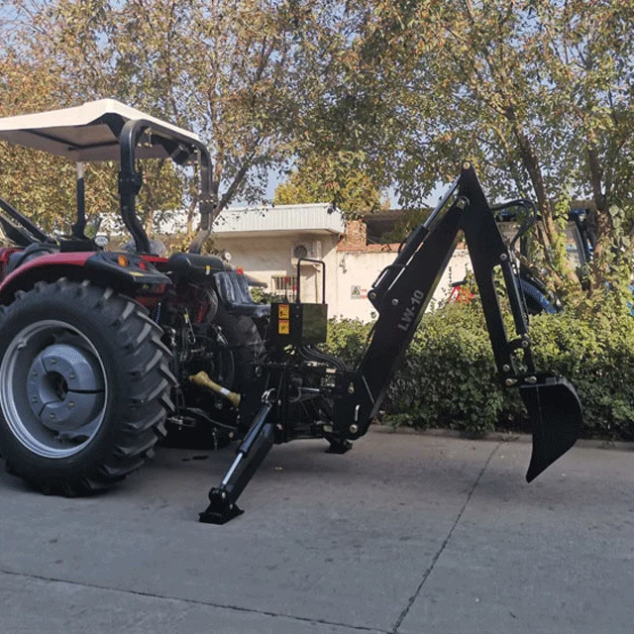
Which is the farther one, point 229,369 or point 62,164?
point 62,164

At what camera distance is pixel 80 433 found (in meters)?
5.11

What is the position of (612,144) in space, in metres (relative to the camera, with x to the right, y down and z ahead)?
(2.93, -1.71, 7.55)

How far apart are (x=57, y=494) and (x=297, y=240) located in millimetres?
17813

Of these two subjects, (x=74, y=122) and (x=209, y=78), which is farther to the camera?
(x=209, y=78)

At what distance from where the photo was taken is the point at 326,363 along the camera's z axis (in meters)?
5.37

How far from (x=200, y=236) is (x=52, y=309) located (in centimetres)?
161

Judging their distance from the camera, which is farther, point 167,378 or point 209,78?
point 209,78

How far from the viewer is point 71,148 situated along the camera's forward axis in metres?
6.53

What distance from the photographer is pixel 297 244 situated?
22.5 m

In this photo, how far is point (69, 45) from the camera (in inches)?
348

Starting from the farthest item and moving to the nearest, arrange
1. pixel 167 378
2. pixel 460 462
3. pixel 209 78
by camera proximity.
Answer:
pixel 209 78 > pixel 460 462 > pixel 167 378

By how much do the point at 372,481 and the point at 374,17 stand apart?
4.60 metres

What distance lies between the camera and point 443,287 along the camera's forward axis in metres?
9.71

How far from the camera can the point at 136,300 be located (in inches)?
209

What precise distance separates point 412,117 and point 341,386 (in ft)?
13.2

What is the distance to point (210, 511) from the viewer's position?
450cm

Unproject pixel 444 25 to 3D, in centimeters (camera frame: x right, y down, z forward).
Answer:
(121, -278, 726)

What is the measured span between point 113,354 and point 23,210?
5705mm

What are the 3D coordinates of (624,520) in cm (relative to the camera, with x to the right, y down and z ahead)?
(182, 121, 452)

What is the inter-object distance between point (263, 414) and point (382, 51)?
4.20 metres

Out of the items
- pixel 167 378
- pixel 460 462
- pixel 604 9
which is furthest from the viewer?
pixel 604 9

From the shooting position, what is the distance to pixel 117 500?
498 centimetres
